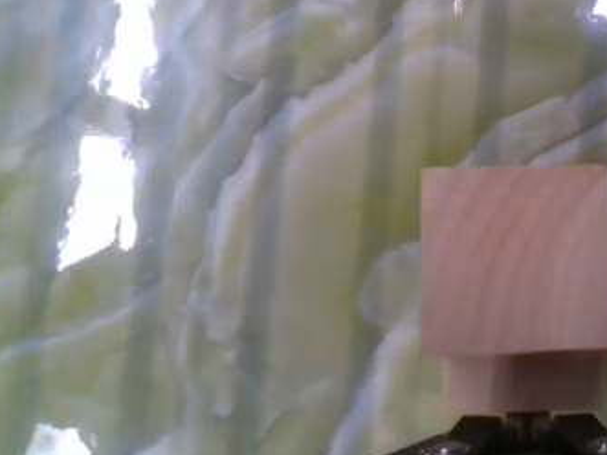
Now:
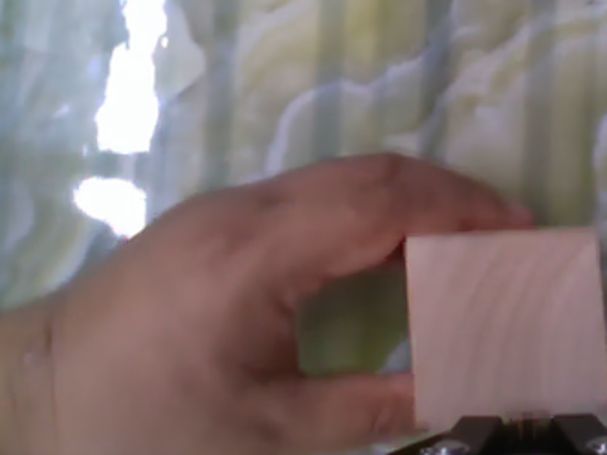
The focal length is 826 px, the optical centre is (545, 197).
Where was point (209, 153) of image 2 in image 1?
out of view
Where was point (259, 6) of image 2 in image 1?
out of view
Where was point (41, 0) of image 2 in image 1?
out of view
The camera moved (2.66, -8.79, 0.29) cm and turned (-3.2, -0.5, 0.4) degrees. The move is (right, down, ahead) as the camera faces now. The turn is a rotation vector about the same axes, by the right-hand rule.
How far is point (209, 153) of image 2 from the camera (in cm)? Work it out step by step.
Same point in image 1: out of view, so can't triangulate
Depth ≈ 31.1 cm
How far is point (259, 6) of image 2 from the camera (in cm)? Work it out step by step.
Same point in image 1: out of view, so can't triangulate
Depth ≈ 31.5 cm
